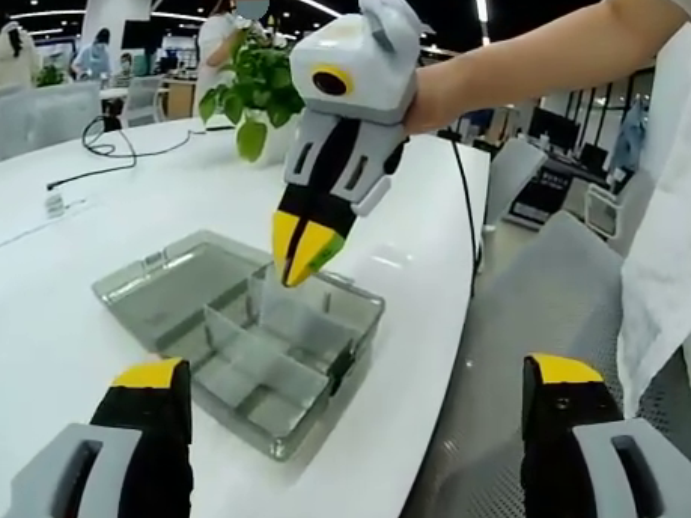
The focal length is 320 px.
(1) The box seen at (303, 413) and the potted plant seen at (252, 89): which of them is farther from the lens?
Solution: The potted plant
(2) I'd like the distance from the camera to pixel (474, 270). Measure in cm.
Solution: About 47.3 centimeters
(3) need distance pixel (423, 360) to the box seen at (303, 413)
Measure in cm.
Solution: About 15.1 centimeters
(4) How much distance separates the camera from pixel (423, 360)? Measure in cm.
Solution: About 28.9 centimeters
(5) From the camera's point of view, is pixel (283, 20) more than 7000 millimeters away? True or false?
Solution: False
